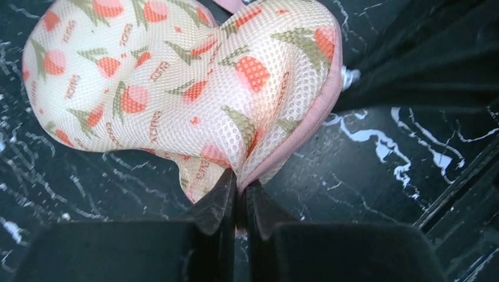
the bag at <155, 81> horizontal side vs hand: Left
